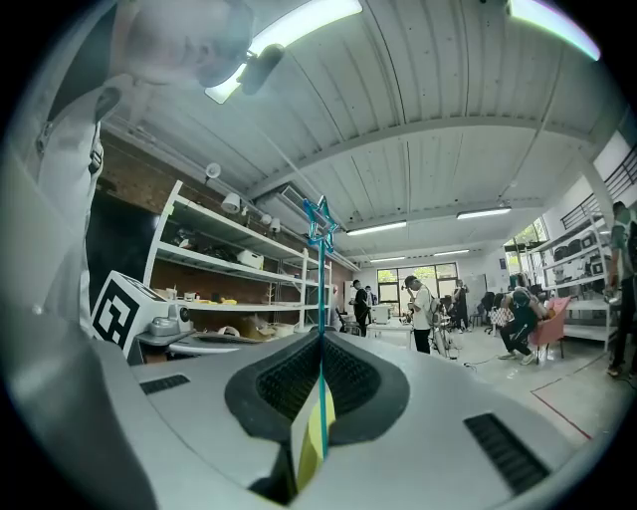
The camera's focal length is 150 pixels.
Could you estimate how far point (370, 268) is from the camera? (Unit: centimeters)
It's roughly 662.6 cm from the lens.
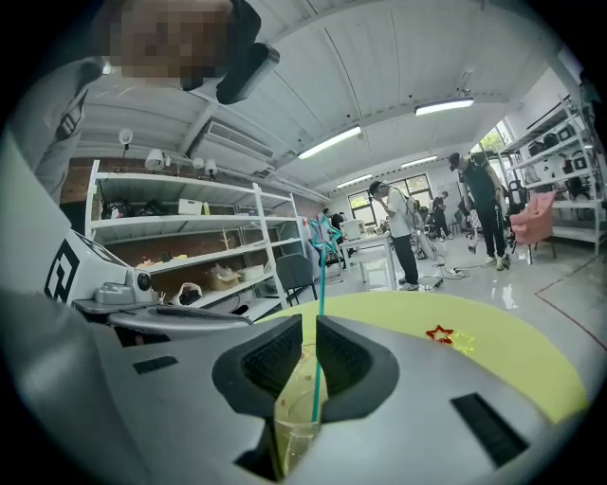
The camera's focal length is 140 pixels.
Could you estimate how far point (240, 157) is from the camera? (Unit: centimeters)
It's roughly 220.7 cm from the lens.
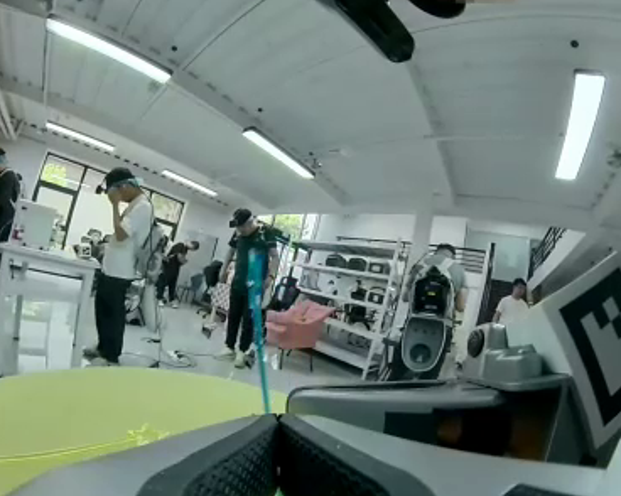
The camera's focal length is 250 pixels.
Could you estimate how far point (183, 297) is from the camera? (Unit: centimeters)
It's roughly 516.7 cm from the lens.
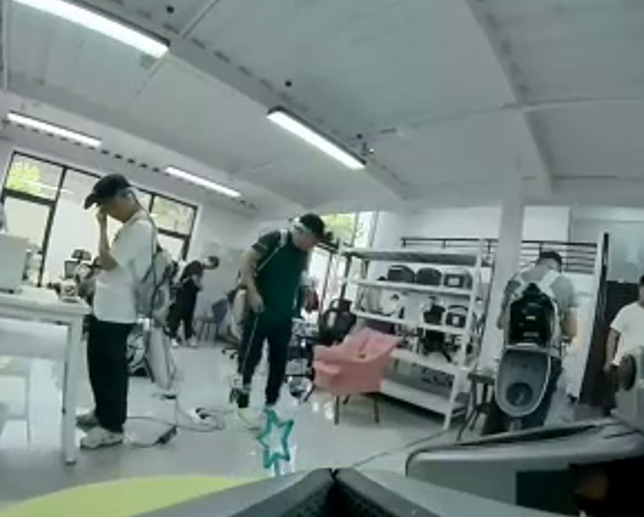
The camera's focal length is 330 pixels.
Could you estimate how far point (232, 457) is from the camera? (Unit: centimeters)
It's roughly 190.0 cm from the lens.
